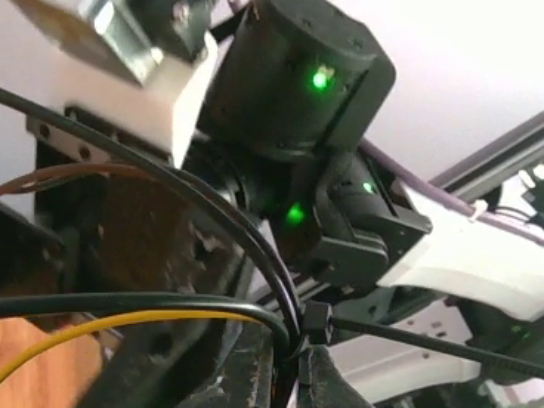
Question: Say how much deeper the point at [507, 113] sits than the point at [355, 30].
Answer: about 20.0 in

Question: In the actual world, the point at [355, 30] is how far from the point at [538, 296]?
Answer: about 10.7 in

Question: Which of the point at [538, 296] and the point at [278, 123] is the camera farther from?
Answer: the point at [538, 296]

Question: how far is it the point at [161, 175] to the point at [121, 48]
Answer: about 1.6 in

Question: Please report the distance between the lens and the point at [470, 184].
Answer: about 31.5 in

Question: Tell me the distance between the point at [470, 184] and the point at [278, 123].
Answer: about 24.0 in

